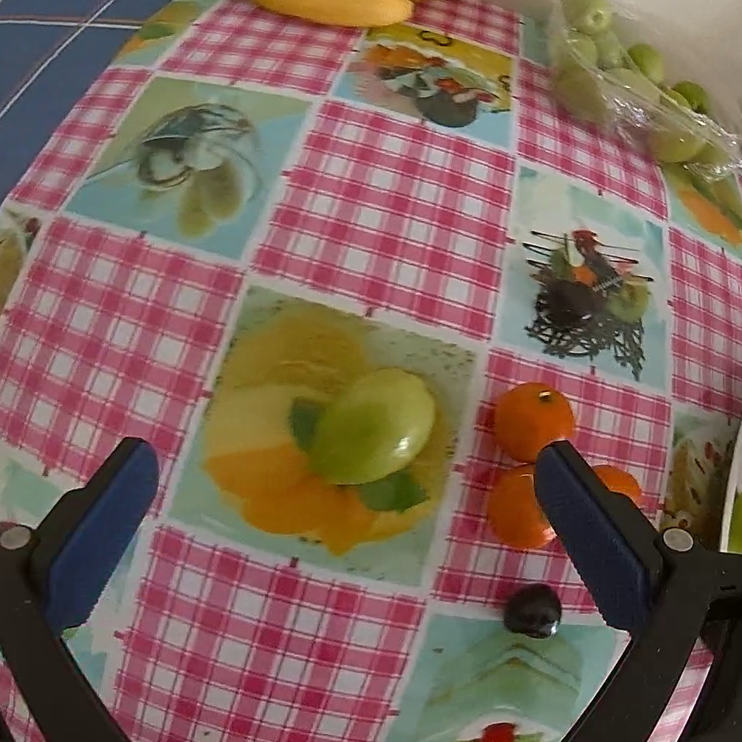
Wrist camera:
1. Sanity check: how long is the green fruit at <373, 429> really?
2.1 in
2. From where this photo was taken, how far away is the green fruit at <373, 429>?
6.3 in
